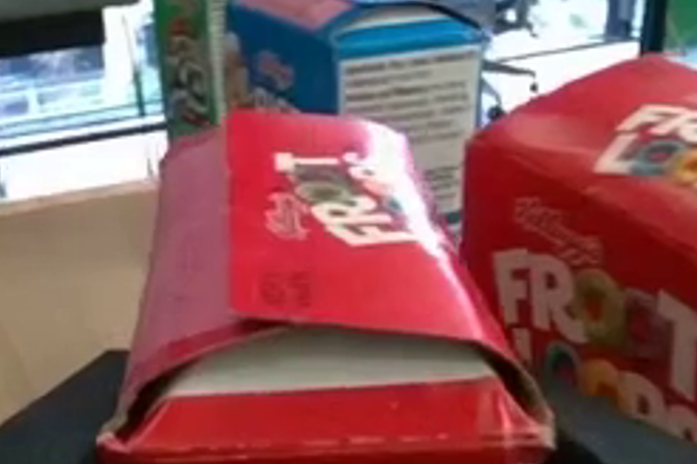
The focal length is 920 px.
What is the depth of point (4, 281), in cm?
38.4
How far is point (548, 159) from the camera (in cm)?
13.0
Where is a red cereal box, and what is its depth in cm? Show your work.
Location: (321, 397)
Edge pixels: (109, 420), (553, 420)
Size in pixels = 553 - 109 = 444 px
Physical size: about 3.9 cm
Distance = focal length * physical size / size in pixels = 920 * 3.9 / 444 = 8.1 cm
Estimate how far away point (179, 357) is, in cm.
8.4
